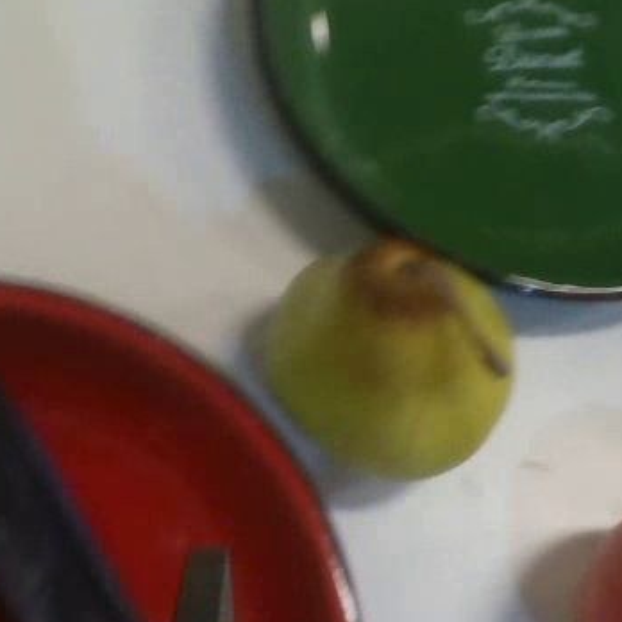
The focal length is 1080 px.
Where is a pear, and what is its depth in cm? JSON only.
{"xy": [388, 351], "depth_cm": 30.1}
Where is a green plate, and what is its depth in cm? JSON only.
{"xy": [590, 124], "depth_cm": 42.4}
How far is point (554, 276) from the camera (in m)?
0.38
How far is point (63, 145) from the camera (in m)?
0.39
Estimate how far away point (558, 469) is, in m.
0.38
